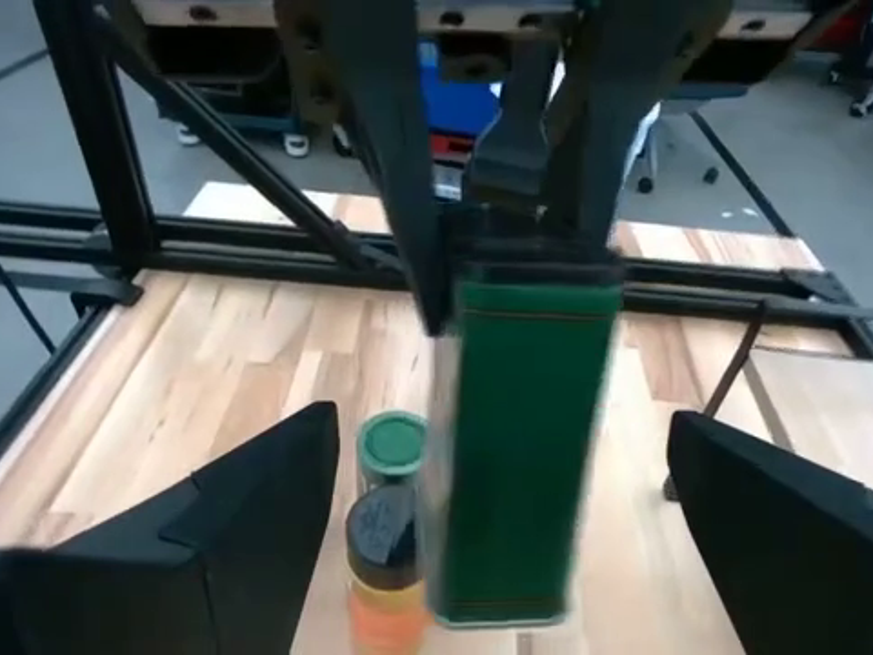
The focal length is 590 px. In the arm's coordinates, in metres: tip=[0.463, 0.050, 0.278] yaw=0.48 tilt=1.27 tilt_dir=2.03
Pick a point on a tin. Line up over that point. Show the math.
Tin: pixel (531, 446)
Going straight down, the gripper lands at: (508, 432)
Error right in the picture ≈ 0.004 m
Error up in the picture ≈ -0.002 m
Picture right, in the arm's axes = (cos(yaw), sin(yaw)) = (cos(0.48), sin(0.48)) = (0.887, 0.462)
Picture up, in the arm's axes = (-sin(yaw), cos(yaw)) = (-0.462, 0.887)
Move = error right * picture right + error up * picture up = 0.004 * (0.887, 0.462) + (-0.002) * (-0.462, 0.887) = (0.004, 0.000) m
New position = tip + move = (0.463, 0.050) + (0.004, 0.000) = (0.467, 0.050) m
Length of the move = sqrt(0.004^2 + 0.000^2) = 0.004 m
Already lined up (within 0.02 m)? 0.004 < 0.02, so yes
